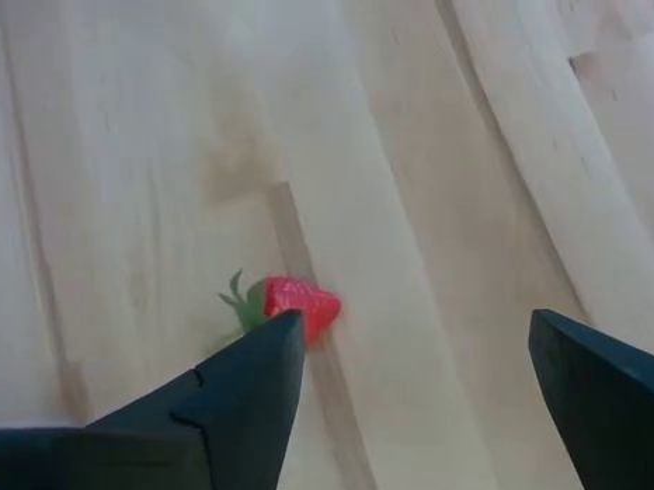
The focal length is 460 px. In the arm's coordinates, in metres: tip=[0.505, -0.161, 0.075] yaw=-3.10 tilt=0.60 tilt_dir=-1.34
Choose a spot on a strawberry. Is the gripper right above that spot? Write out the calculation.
Strawberry: at (281, 294)
Going straight down, the gripper lands at: (438, 339)
Error right in the picture ≈ -0.055 m
Error up in the picture ≈ 0.015 m
Picture right, in the arm's axes = (cos(yaw), sin(yaw)) = (cos(-3.10), sin(-3.10)) = (-0.999, -0.042)
Picture up, in the arm's axes = (-sin(yaw), cos(yaw)) = (0.042, -0.999)
Move = error right × picture right + error up × picture up = -0.055 × (-0.999, -0.042) + 0.015 × (0.042, -0.999) = (0.056, -0.013) m
New position = tip + move = (0.505, -0.161) + (0.056, -0.013) = (0.561, -0.174) m
Length of the move = √(0.056² + (-0.013)²) = 0.057 m
Lined up (within 0.02 m)? 0.057 ≥ 0.02, so no
